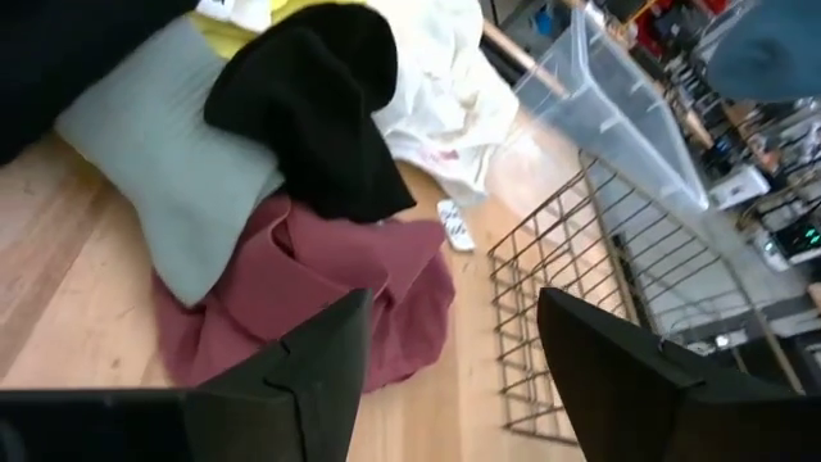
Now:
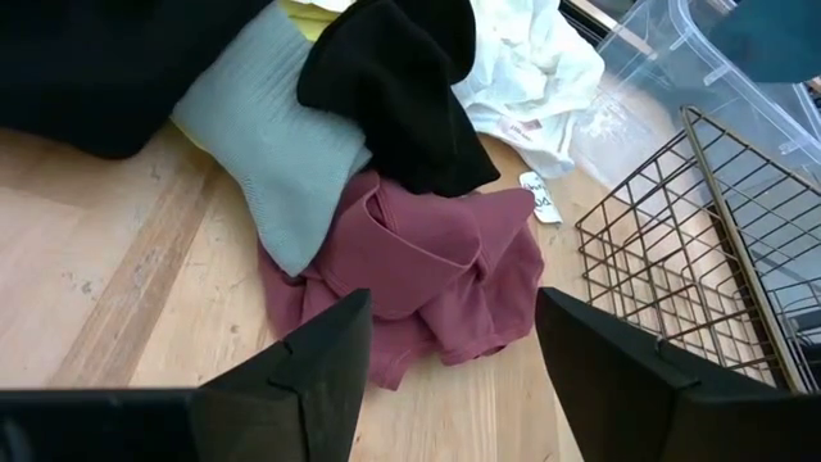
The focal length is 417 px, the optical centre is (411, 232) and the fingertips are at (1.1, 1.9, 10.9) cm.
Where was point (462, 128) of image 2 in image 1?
[379, 157]
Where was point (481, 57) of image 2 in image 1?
[402, 87]
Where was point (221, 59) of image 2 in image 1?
[118, 70]
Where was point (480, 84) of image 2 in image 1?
[401, 112]
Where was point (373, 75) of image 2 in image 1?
[286, 100]
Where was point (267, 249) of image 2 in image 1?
[161, 276]
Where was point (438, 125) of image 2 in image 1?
[350, 153]
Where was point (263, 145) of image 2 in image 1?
[163, 165]
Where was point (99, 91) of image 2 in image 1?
out of view
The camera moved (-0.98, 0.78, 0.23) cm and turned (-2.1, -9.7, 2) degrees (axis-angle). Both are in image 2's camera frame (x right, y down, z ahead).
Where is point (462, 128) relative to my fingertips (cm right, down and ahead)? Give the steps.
Same point in image 1: (379, 157)
Lens distortion: small
Corrected for the turn = (379, 157) rotated by (2.1, 9.7, -2) degrees = (447, 141)
Parallax in x = 447 - 462 = -15 px
Pixels from centre = 447 - 411 = 36 px
Depth = (focal length * move right - pixels from centre * move ahead) / parallax = (417 * (-0.98) - 36 * 0.23) / (-15) = (-408.66 - 8.28) / (-15) = -416.94 / (-15) = 27.8 cm
Right of the camera = (x - centre x) * depth / focal length = (462 - 411) * 27.8 / 417 = 3.4 cm
Down from the camera = (y - centre y) * depth / focal length = (128 - 232) * 27.8 / 417 = -6.9 cm
Offset = (right, down, depth) - fingertips = (3.4, -6.9, 27.8) - (1.1, 1.9, 10.9) = (2.3, -8.8, 16.9) cm
Between the fingers? no
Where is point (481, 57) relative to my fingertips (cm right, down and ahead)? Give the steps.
Same point in image 1: (402, 87)
Lens distortion: small
Corrected for the turn = (402, 87) rotated by (2.1, 9.7, -2) degrees = (468, 67)
Parallax in x = 468 - 481 = -13 px
Pixels from centre = 468 - 411 = 57 px
Depth = (focal length * move right - pixels from centre * move ahead) / parallax = (417 * (-0.98) - 57 * 0.23) / (-13) = (-408.66 - 13.11) / (-13) = -421.77 / (-13) = 32.4 cm
Right of the camera ≈ 5.5 cm
Down from the camera ≈ -13.8 cm
Offset = (right, down, depth) - fingertips = (5.5, -13.8, 32.4) - (1.1, 1.9, 10.9) = (4.4, -15.7, 21.5) cm
Between the fingers? no
